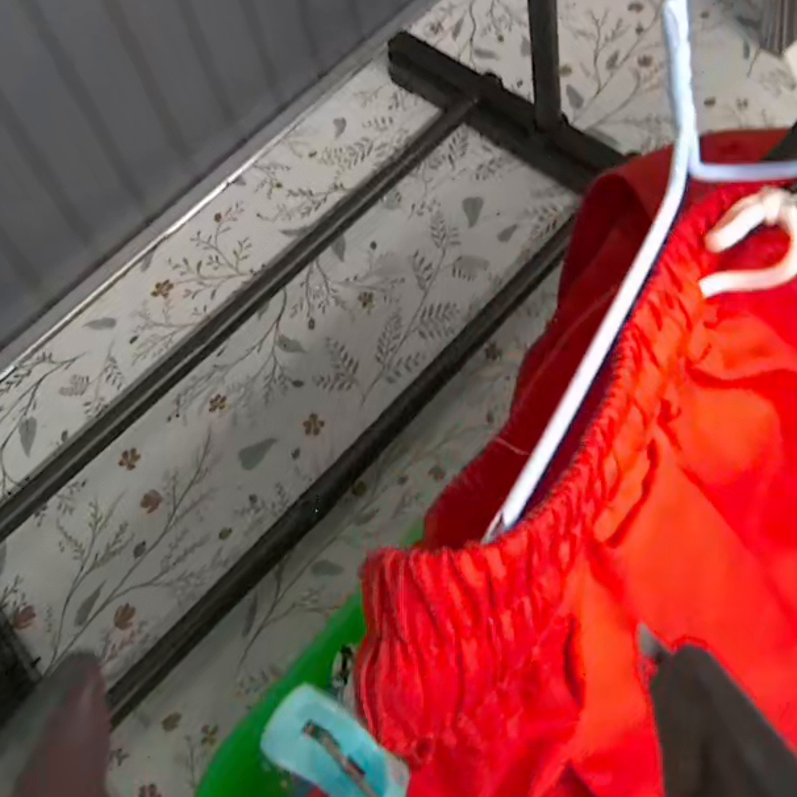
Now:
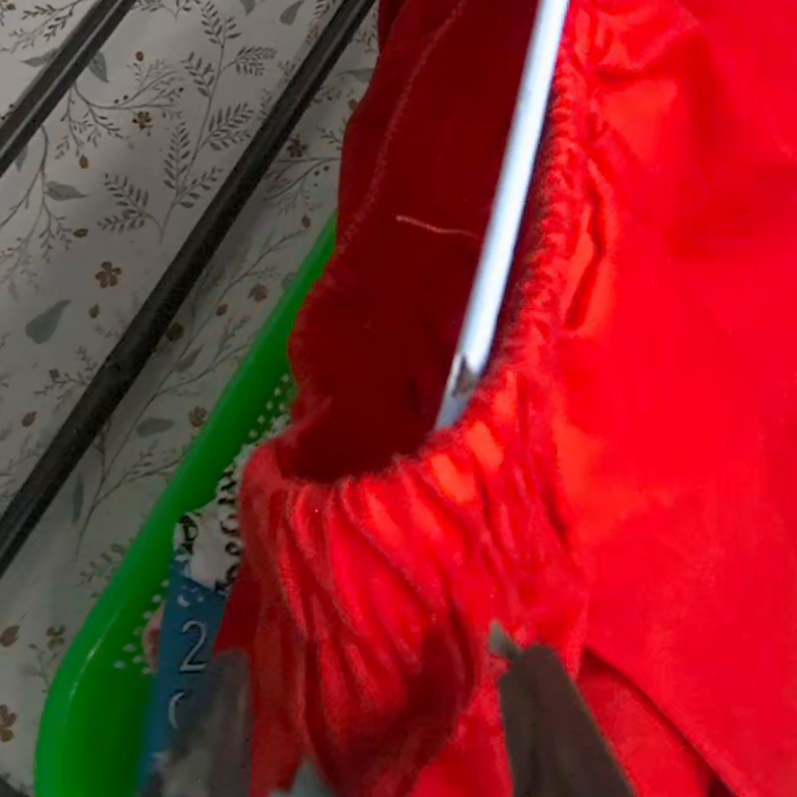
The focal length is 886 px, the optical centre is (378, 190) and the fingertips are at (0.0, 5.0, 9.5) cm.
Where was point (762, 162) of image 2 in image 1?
out of view
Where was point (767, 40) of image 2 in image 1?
out of view
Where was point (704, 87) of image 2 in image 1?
out of view
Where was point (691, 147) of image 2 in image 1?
[782, 455]
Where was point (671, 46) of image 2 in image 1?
[764, 371]
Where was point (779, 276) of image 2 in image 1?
out of view
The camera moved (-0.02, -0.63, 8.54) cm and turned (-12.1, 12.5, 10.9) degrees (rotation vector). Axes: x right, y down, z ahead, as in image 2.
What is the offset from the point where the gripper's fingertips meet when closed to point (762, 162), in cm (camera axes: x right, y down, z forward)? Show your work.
In image 1: out of view, so can't triangulate
Estimated depth ≈ 20.6 cm
Right of the camera = (x - centre x) × depth / focal length = (762 - 378) × 20.6 / 886 = 8.9 cm
Down from the camera = (y - centre y) × depth / focal length = (162 - 190) × 20.6 / 886 = -0.7 cm
From the fingertips = (right, down, depth) - fingertips = (8.9, -0.7, 20.6) - (0.0, 5.0, 9.5) = (8.9, -5.7, 11.1) cm
Is that point where the fingertips would close? no
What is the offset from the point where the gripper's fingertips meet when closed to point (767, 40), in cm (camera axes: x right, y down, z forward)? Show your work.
In image 1: out of view, so can't triangulate
Estimated depth ≈ 22.2 cm
Right of the camera ≈ 9.7 cm
Down from the camera ≈ -3.5 cm
From the fingertips = (right, down, depth) - fingertips = (9.7, -3.5, 22.2) - (0.0, 5.0, 9.5) = (9.7, -8.5, 12.7) cm
Is that point where the fingertips would close? no
